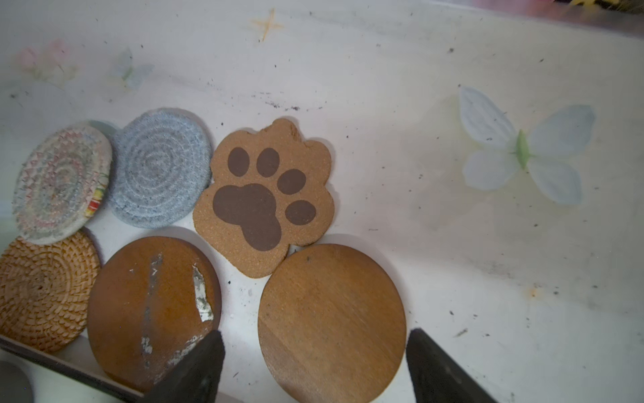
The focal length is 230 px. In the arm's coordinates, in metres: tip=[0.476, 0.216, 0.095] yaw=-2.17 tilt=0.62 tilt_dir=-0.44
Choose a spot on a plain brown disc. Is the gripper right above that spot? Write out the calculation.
Plain brown disc: pixel (332, 329)
Where the gripper would land: (324, 300)
Offset right in the image: about 0.005 m
Offset up in the image: about -0.020 m
Image right, in the arm's axes = (cos(yaw), sin(yaw)) = (cos(-2.17), sin(-2.17)) = (-0.564, -0.826)
Image up, in the arm's axes = (-sin(yaw), cos(yaw)) = (0.826, -0.564)
Move = offset right * image right + offset up * image up = 0.005 * (-0.564, -0.826) + (-0.020) * (0.826, -0.564) = (-0.019, 0.007) m
New position = tip + move = (0.476, 0.216) + (-0.019, 0.007) = (0.457, 0.223) m
Length of the move = sqrt((-0.019)^2 + 0.007^2) = 0.02025 m
Lined up (within 0.02 m)? 0.02025 >= 0.02, so no
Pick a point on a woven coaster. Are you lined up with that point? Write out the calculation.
Woven coaster: pixel (162, 146)
Where the gripper would land: (324, 300)
Offset right in the image: about -0.150 m
Offset up in the image: about 0.125 m
Image right, in the arm's axes = (cos(yaw), sin(yaw)) = (cos(-2.17), sin(-2.17)) = (-0.564, -0.826)
Image up, in the arm's axes = (-sin(yaw), cos(yaw)) = (0.826, -0.564)
Move = offset right * image right + offset up * image up = -0.150 * (-0.564, -0.826) + 0.125 * (0.826, -0.564) = (0.188, 0.053) m
New position = tip + move = (0.476, 0.216) + (0.188, 0.053) = (0.664, 0.269) m
Length of the move = sqrt(0.188^2 + 0.053^2) = 0.195 m
Lined up (within 0.02 m)? 0.195 >= 0.02, so no
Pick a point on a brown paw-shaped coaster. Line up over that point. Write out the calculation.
Brown paw-shaped coaster: pixel (265, 207)
Where the gripper would land: (324, 300)
Offset right in the image: about -0.050 m
Offset up in the image: about 0.068 m
Image right, in the arm's axes = (cos(yaw), sin(yaw)) = (cos(-2.17), sin(-2.17)) = (-0.564, -0.826)
Image up, in the arm's axes = (-sin(yaw), cos(yaw)) = (0.826, -0.564)
Move = offset right * image right + offset up * image up = -0.050 * (-0.564, -0.826) + 0.068 * (0.826, -0.564) = (0.084, 0.003) m
New position = tip + move = (0.476, 0.216) + (0.084, 0.003) = (0.560, 0.219) m
Length of the move = sqrt(0.084^2 + 0.003^2) = 0.084 m
Lined up before the move (within 0.02 m)? 0.084 >= 0.02, so no
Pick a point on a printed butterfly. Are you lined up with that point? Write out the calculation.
Printed butterfly: pixel (560, 137)
Where the gripper would land: (324, 300)
Offset right in the image: about 0.191 m
Offset up in the image: about 0.119 m
Image right, in the arm's axes = (cos(yaw), sin(yaw)) = (cos(-2.17), sin(-2.17)) = (-0.564, -0.826)
Image up, in the arm's axes = (-sin(yaw), cos(yaw)) = (0.826, -0.564)
Move = offset right * image right + offset up * image up = 0.191 * (-0.564, -0.826) + 0.119 * (0.826, -0.564) = (-0.009, -0.225) m
New position = tip + move = (0.476, 0.216) + (-0.009, -0.225) = (0.467, -0.009) m
Length of the move = sqrt((-0.009)^2 + (-0.225)^2) = 0.225 m
Lined up (within 0.02 m)? 0.225 >= 0.02, so no
